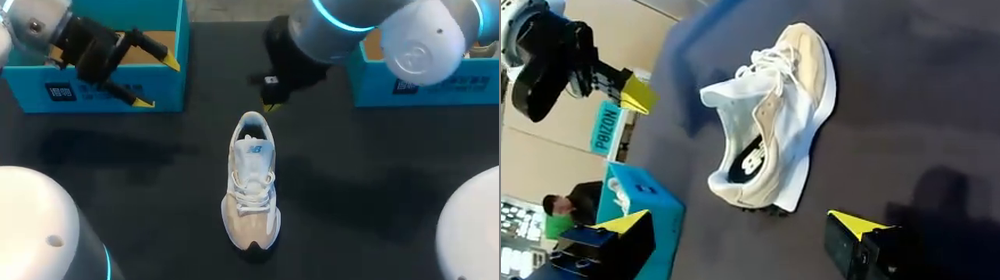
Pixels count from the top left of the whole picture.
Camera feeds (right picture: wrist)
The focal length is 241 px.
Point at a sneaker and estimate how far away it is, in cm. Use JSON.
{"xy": [771, 119], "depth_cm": 27.4}
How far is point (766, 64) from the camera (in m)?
0.309
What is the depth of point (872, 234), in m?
0.070
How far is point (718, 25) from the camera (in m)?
0.685
